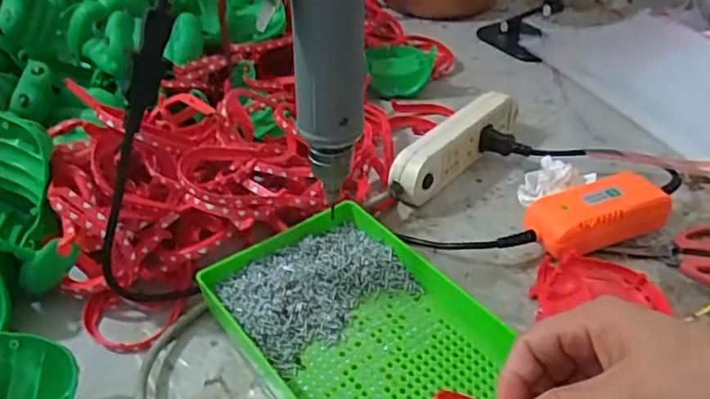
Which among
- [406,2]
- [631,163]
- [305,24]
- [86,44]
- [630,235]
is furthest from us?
[406,2]

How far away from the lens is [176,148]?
50.3 cm

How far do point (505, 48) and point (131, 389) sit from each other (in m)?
0.688

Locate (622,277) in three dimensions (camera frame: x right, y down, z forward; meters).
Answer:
(0.214, 0.062, 0.479)

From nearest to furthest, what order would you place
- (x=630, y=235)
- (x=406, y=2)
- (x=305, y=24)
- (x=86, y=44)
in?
(x=305, y=24) → (x=630, y=235) → (x=86, y=44) → (x=406, y=2)

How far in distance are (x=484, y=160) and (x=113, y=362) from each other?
396mm

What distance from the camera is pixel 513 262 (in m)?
0.509

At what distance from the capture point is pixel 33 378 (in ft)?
1.253

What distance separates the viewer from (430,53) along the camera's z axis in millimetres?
849

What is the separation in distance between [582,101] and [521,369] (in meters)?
0.514

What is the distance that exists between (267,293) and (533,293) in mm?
208

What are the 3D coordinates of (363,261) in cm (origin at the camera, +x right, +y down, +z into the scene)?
(0.7, 4.9, 47.9)

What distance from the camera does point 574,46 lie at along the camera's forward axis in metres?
0.855

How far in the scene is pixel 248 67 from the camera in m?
0.668

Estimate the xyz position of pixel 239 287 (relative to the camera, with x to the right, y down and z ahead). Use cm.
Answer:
(-8.8, 6.7, 45.7)

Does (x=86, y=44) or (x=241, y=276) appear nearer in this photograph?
(x=241, y=276)

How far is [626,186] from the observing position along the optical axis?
518mm

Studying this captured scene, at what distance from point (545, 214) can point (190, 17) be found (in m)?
0.433

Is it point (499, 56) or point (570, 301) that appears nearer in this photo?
point (570, 301)

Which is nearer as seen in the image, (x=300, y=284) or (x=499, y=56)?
(x=300, y=284)

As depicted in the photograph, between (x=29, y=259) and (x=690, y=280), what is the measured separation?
0.516m

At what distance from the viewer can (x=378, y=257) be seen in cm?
48.2

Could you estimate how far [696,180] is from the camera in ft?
1.920
